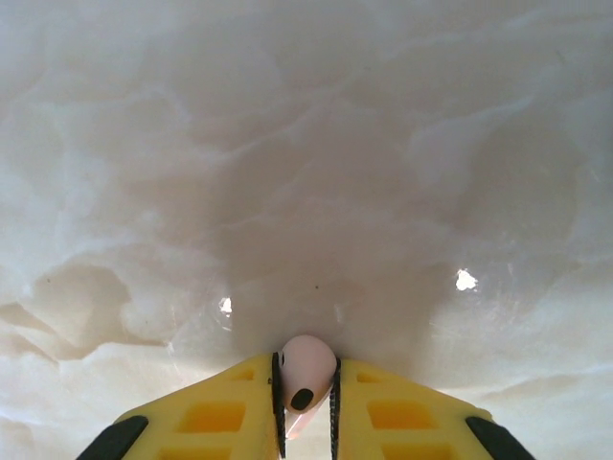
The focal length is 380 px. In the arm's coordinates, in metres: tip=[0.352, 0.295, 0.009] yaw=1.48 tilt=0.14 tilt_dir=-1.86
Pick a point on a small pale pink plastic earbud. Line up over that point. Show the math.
Small pale pink plastic earbud: at (307, 359)
Going straight down, the gripper lands at: (309, 376)
Gap right in the image ≈ 0.000 m
Gap up in the image ≈ 0.010 m
Image right, in the arm's axes = (cos(yaw), sin(yaw)) = (cos(1.48), sin(1.48)) = (0.091, 0.996)
Image up, in the arm's axes = (-sin(yaw), cos(yaw)) = (-0.996, 0.091)
Move = gap right × image right + gap up × image up = 0.000 × (0.091, 0.996) + 0.010 × (-0.996, 0.091) = (-0.010, 0.001) m
Target = tip + move = (0.352, 0.295) + (-0.010, 0.001) = (0.342, 0.296) m
Length of the move = √((-0.010)² + 0.001²) = 0.010 m
Already lined up (within 0.02 m)? 0.010 < 0.02, so yes
